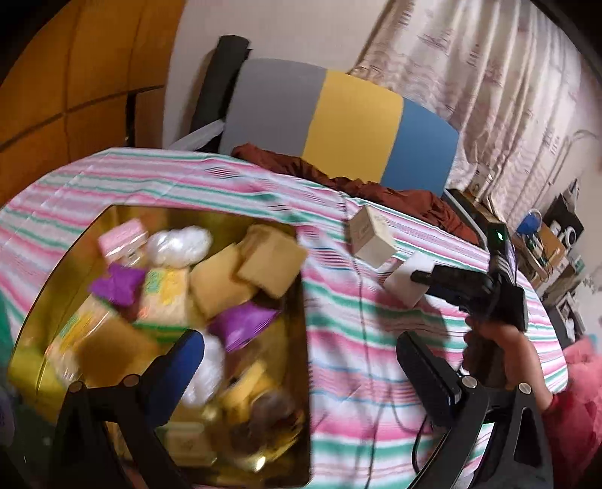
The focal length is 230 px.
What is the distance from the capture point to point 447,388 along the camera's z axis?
61 millimetres

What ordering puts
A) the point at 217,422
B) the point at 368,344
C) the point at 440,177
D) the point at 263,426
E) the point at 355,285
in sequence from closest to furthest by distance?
the point at 263,426
the point at 217,422
the point at 368,344
the point at 355,285
the point at 440,177

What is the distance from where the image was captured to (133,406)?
0.05 metres

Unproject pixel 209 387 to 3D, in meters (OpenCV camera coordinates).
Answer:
(-0.066, 0.092, 0.144)

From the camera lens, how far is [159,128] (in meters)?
1.02

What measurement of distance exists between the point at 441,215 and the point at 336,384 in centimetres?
77.9

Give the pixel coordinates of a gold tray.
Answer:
[49,286]

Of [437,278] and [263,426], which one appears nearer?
[263,426]

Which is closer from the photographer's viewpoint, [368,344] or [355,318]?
[368,344]

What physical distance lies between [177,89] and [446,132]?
1.49m

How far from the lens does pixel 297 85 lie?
2.544 feet

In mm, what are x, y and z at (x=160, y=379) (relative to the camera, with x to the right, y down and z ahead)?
(-50, 42, 65)

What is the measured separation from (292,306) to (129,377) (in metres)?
0.18

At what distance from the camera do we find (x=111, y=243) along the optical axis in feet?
0.72

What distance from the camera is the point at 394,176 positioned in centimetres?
97.3

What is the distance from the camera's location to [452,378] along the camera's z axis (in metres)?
0.07

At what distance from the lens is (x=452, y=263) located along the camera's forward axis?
1.477 ft

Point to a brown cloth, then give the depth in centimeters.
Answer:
(358, 184), 54.2 centimeters

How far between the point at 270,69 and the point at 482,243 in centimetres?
115.8
